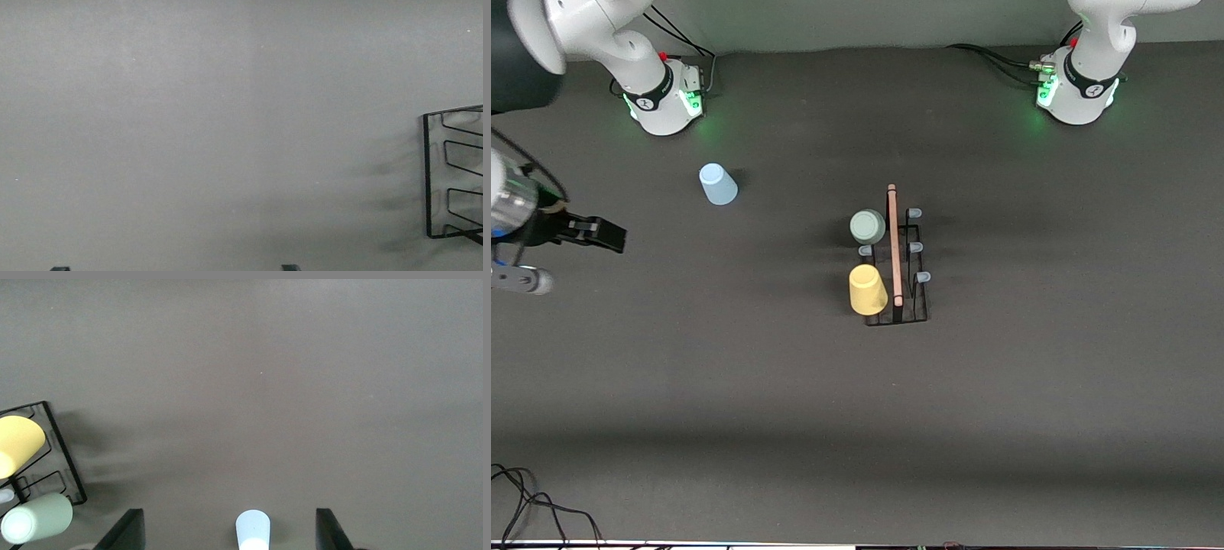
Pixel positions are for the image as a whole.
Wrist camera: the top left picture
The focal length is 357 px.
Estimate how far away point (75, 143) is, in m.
0.64
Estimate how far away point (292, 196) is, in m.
0.64
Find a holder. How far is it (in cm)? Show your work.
Pixel: (453, 174)
Edges: (455, 108), (455, 236)
Span in pixels = 236 - 108 = 128 px
Physical span ~ 23.0 cm
Distance = focal length * physical span / span in pixels = 357 * 23.0 / 128 = 64.1 cm
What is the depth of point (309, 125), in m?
0.62
